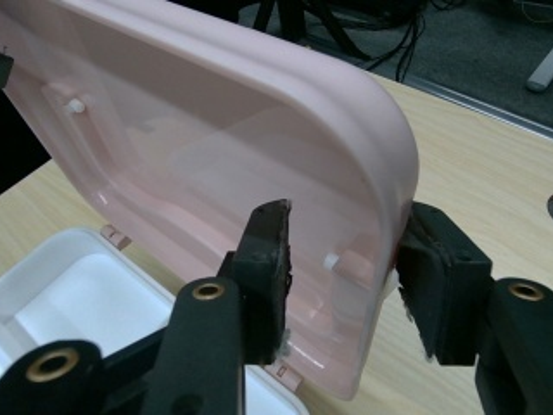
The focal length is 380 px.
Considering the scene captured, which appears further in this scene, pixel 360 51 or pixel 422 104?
pixel 360 51

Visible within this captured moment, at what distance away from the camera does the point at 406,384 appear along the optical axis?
0.286m

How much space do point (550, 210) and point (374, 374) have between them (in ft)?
0.811

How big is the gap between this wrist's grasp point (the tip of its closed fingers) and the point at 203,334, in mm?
60

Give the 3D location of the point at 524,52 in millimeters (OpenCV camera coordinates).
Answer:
(1045, -652, 1483)

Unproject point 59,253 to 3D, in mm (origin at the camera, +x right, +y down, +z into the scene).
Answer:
(-143, 31, 262)

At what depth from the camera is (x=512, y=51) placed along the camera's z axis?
4.916 feet

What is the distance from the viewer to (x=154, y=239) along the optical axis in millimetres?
246

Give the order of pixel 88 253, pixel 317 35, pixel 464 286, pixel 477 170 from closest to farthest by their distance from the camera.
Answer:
pixel 464 286 → pixel 88 253 → pixel 477 170 → pixel 317 35

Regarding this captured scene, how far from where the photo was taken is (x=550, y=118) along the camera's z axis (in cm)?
126.3

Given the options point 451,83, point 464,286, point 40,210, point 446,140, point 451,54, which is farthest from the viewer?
point 451,54

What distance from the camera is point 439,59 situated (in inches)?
60.41

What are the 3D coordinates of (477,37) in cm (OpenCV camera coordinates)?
(89.3, -75.6, 158.1)

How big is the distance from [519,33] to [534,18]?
0.105 m

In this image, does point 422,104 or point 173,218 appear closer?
point 173,218

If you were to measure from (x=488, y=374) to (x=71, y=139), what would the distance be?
23.9cm

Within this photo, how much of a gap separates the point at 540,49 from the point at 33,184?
6.026 ft

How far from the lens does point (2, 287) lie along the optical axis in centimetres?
24.6

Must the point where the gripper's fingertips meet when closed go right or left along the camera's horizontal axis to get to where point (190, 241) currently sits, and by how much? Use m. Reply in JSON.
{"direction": "left", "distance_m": 0.069}

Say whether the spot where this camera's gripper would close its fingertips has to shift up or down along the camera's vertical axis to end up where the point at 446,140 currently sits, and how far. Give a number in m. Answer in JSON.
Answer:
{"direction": "up", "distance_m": 0.086}

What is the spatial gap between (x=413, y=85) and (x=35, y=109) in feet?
4.878

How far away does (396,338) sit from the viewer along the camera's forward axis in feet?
1.007

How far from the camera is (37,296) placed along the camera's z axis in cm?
26.3

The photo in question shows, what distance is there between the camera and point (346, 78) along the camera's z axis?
72 mm

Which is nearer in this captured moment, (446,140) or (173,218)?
(173,218)

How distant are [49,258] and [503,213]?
38.9cm

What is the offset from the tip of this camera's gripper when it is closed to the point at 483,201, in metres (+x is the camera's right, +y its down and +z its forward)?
(0.193, -0.015, 0.255)
